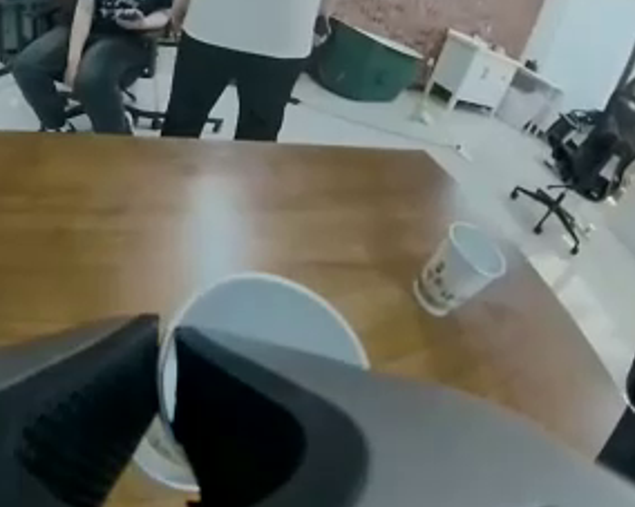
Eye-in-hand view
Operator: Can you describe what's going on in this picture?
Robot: A gripper with dark fingertips is at the rim of a pale cup on a wooden table, and another cup sits further to the right. Behind the table, one person is standing and another is sitting. The room has a light floor, a white desk, a dark green container and a black office chair.
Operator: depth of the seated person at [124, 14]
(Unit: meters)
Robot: 1.001
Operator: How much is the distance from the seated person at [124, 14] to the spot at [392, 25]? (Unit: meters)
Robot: 3.069
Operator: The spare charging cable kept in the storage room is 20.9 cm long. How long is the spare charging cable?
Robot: 20.9 cm
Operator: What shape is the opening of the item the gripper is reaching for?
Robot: Round
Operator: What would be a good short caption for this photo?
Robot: Gripper at a cup on a wooden table
